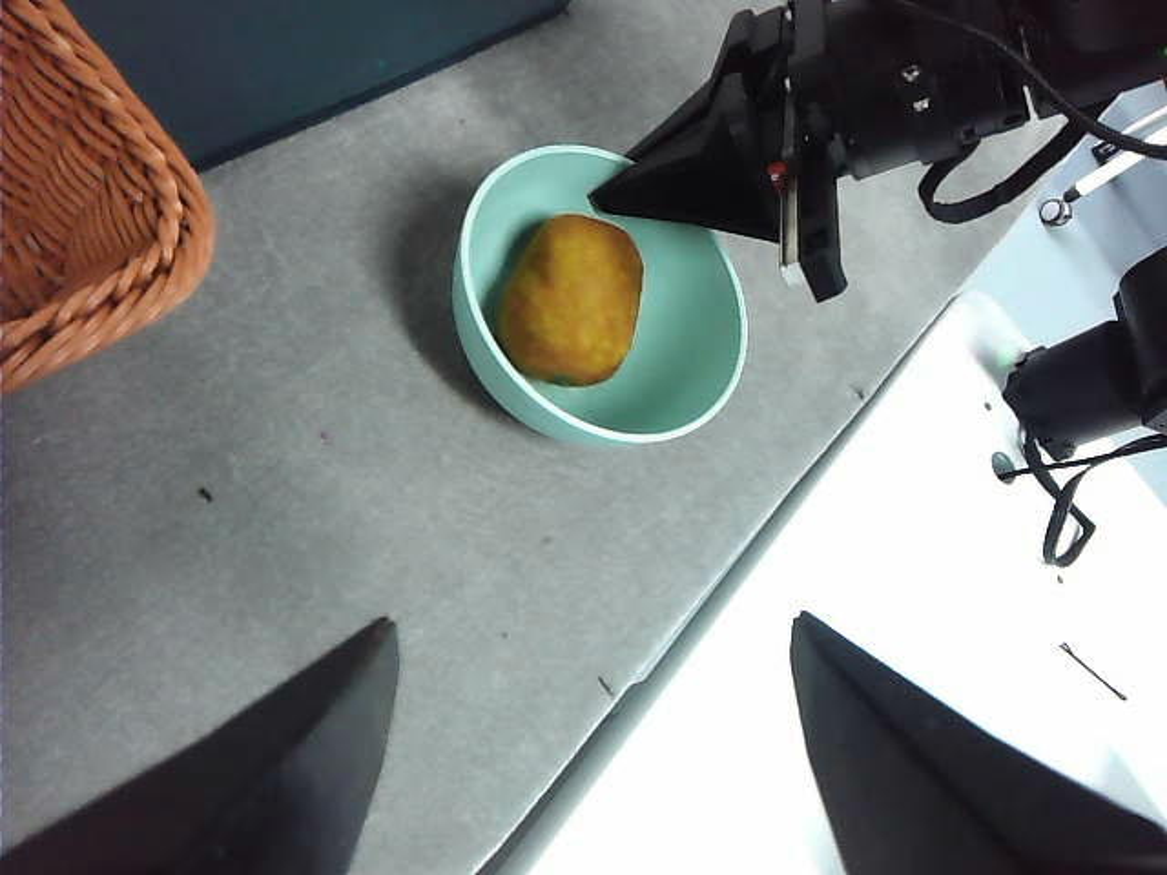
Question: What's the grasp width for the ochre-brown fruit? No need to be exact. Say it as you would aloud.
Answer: Two inches

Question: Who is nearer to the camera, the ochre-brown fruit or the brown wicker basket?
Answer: The brown wicker basket

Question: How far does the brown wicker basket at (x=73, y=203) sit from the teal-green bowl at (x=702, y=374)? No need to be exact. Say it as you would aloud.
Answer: Nine inches

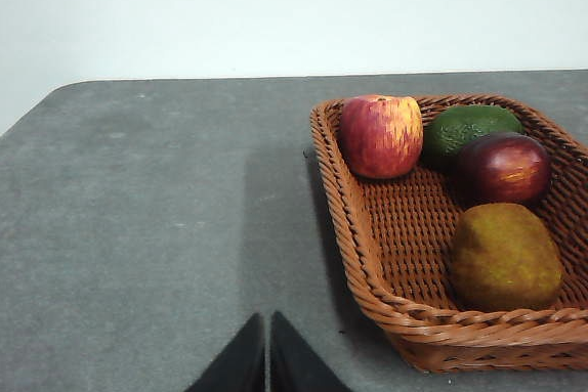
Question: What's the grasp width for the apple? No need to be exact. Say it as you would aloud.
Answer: Three inches

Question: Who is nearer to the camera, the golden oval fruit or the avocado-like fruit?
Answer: The golden oval fruit

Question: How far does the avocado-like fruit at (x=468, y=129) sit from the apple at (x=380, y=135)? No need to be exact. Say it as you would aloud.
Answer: Three inches

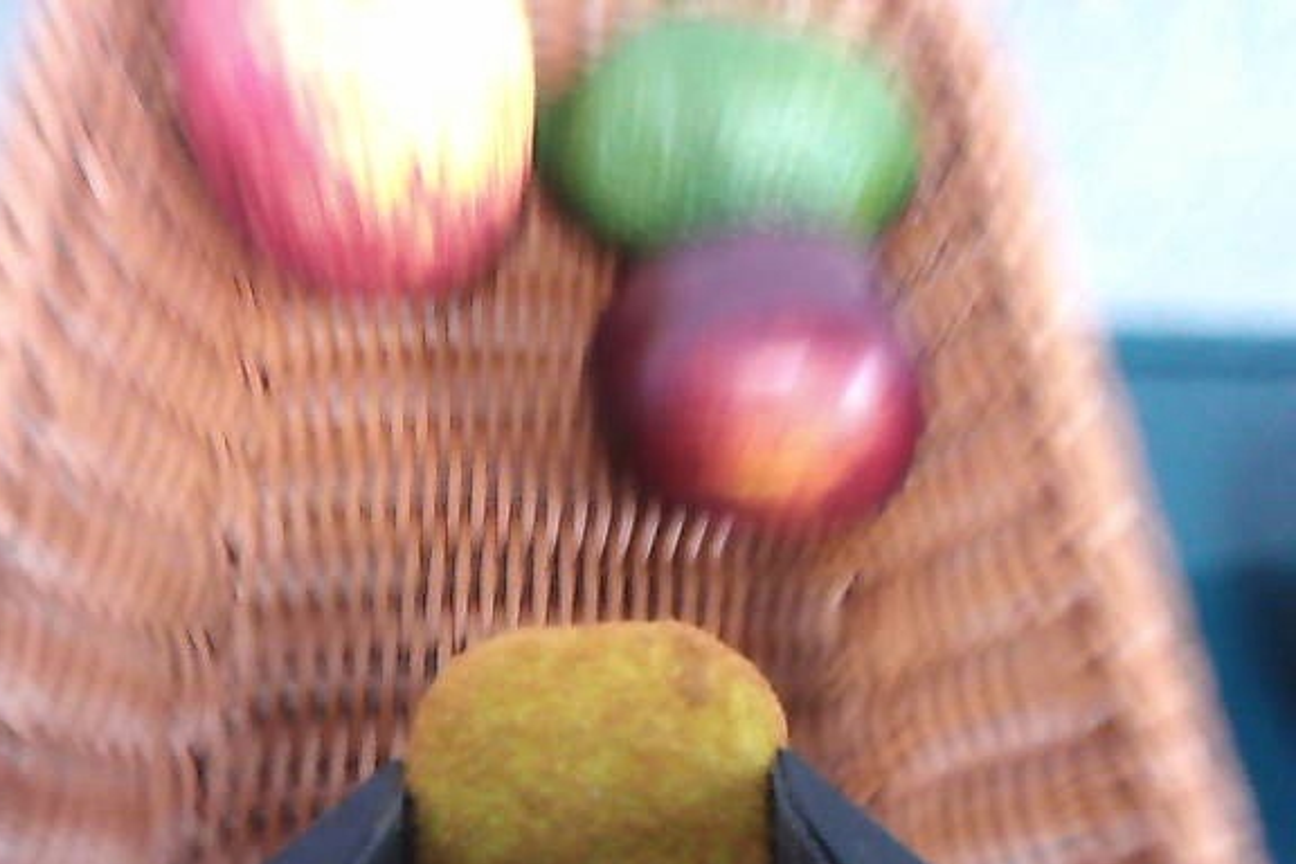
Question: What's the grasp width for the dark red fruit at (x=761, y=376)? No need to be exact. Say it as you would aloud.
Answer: Two inches

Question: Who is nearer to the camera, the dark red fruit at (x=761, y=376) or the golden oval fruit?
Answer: The golden oval fruit

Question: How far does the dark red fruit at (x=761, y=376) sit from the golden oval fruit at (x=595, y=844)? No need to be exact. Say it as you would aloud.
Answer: Four inches

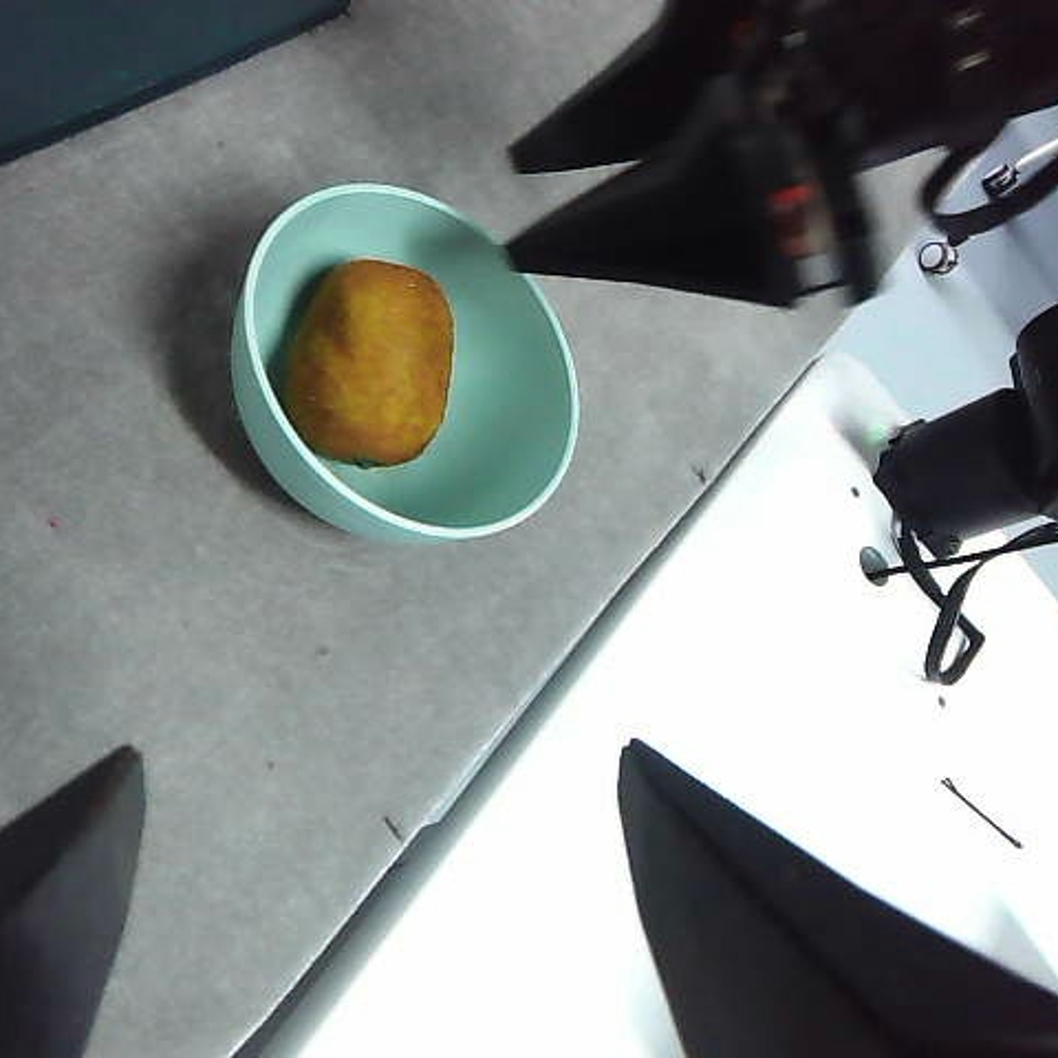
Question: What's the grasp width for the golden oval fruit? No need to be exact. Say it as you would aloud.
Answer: Two inches

